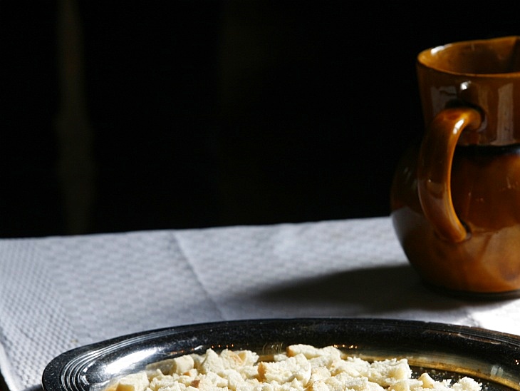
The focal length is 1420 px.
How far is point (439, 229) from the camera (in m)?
1.21
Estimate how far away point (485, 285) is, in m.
1.24
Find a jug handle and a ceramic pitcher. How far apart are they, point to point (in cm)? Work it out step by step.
Jug handle: at (440, 170), depth: about 117.6 cm
Ceramic pitcher: at (487, 171), depth: about 120.3 cm
Gap across the image: about 4.1 cm
Depth gap = 120.3 - 117.6 = 2.7 cm
Distance = sqrt(gap across the image^2 + depth gap^2) = sqrt(4.1^2 + 2.7^2) = 4.9 cm
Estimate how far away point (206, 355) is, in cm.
111.1
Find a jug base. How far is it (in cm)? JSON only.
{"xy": [486, 294], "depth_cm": 124.3}
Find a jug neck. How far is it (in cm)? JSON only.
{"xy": [493, 88], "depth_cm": 118.6}
